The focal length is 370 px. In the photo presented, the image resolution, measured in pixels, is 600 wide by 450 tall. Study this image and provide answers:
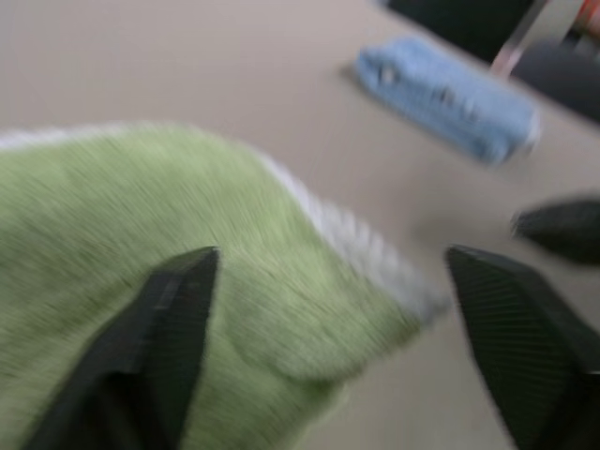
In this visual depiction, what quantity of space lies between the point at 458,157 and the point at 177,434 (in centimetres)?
28.2

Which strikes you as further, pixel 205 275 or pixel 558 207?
pixel 558 207

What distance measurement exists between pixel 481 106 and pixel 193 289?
31.9 cm

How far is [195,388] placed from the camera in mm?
80

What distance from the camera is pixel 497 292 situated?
80 millimetres

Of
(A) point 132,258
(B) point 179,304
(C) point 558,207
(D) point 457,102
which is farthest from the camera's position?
(D) point 457,102

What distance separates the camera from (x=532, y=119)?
326 mm

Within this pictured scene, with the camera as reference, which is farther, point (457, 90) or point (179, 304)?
point (457, 90)

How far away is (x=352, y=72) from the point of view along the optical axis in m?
0.346

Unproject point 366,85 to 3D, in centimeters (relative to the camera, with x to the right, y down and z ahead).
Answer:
(6.0, -12.9, 33.6)

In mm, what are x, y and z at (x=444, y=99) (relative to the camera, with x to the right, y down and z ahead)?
(123, -109, 314)

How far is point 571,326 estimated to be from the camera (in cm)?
6.3

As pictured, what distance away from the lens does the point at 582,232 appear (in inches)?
5.82

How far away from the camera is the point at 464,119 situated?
309 mm

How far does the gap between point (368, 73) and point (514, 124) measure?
0.131 m

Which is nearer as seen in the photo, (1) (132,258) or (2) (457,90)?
(1) (132,258)

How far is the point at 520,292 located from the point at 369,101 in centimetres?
27.2

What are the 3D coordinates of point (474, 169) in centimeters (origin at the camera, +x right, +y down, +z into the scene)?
(13.5, -4.5, 28.6)

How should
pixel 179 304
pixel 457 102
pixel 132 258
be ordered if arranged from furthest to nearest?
pixel 457 102 → pixel 132 258 → pixel 179 304

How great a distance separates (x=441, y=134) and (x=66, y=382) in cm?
31.9

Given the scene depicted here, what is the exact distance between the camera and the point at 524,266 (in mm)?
79

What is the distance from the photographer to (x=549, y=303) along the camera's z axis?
0.068 meters

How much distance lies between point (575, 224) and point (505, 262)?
0.093 m
